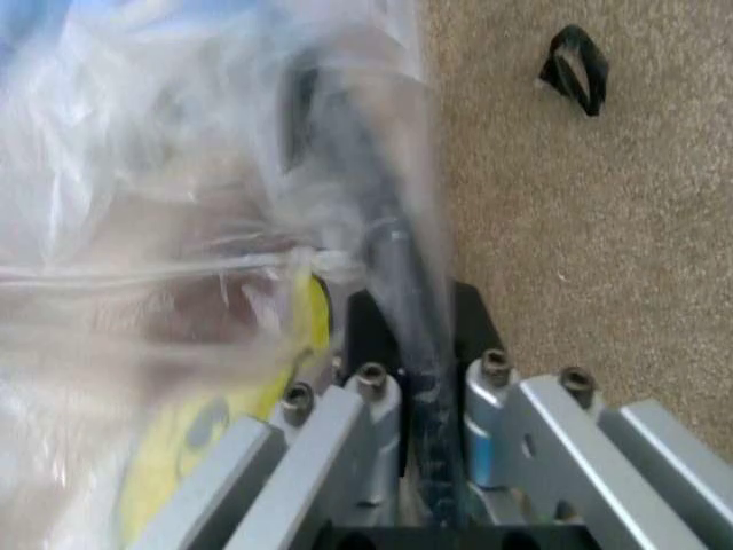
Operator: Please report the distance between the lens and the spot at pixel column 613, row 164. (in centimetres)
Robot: 27.3
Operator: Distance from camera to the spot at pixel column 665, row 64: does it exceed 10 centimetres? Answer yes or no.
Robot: yes
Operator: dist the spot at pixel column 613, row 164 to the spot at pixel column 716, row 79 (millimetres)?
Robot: 69
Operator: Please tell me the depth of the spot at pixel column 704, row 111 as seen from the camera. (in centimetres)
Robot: 24.9
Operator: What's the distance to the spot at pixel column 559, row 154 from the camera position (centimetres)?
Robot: 29.2
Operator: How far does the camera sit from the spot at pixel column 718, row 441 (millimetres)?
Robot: 231
